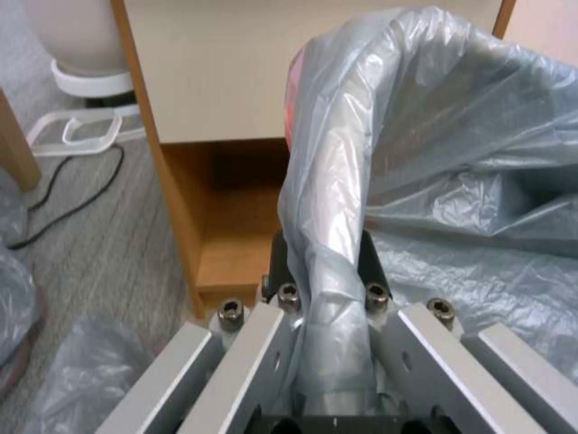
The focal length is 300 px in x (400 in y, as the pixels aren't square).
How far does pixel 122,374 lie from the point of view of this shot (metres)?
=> 0.35 m
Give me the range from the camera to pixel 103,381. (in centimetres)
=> 33 cm
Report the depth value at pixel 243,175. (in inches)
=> 26 in
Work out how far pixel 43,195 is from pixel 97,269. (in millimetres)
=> 280 mm
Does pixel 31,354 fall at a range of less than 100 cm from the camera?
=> Yes
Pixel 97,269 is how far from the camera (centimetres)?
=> 59 cm
